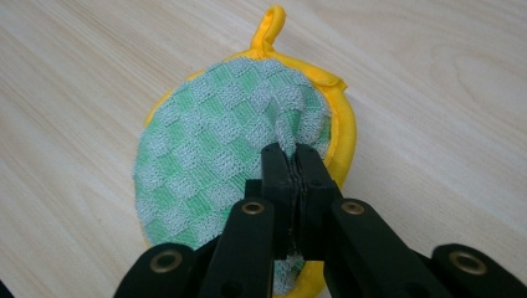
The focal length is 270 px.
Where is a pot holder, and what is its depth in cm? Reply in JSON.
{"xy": [262, 99], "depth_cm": 12.3}
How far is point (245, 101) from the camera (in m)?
0.127
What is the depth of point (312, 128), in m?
0.120
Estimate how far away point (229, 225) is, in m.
0.064
